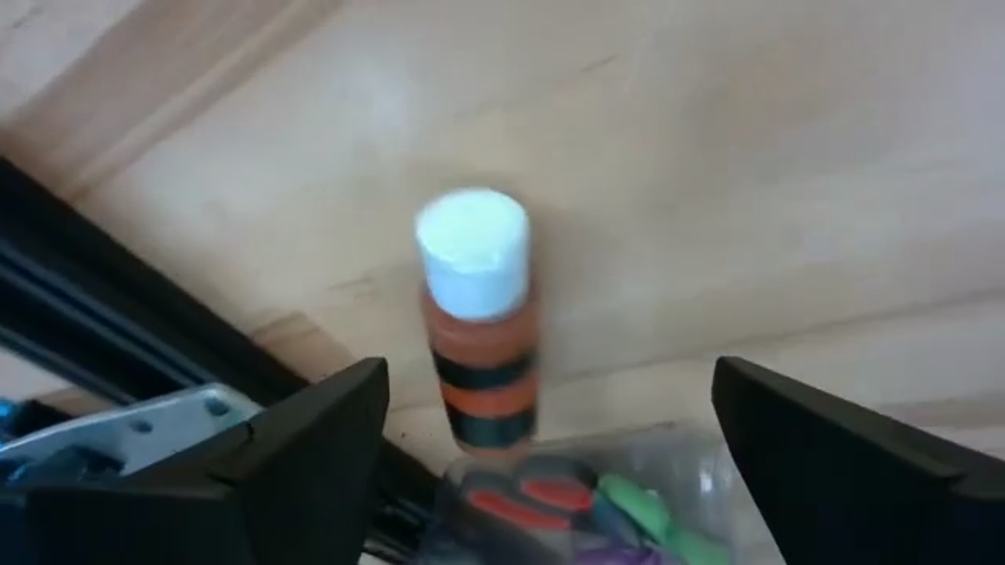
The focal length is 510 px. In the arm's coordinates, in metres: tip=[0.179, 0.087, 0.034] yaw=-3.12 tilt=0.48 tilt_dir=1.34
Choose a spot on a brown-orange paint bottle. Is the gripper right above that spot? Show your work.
Brown-orange paint bottle: pixel (473, 225)
Where the gripper would land: (565, 229)
Error right in the picture: about -0.023 m
Error up in the picture: about 0.011 m
Picture right, in the arm's axes = (cos(yaw), sin(yaw)) = (cos(-3.12), sin(-3.12)) = (-1.000, -0.022)
Picture up, in the arm's axes = (-sin(yaw), cos(yaw)) = (0.022, -1.000)
Move = error right * picture right + error up * picture up = -0.023 * (-1.000, -0.022) + 0.011 * (0.022, -1.000) = (0.023, -0.010) m
Target = tip + move = (0.179, 0.087) + (0.023, -0.010) = (0.202, 0.077) m
Distance to move = sqrt(0.023^2 + (-0.010)^2) = 0.025 m
Lined up (within 0.02 m)? 0.025 >= 0.02, so no
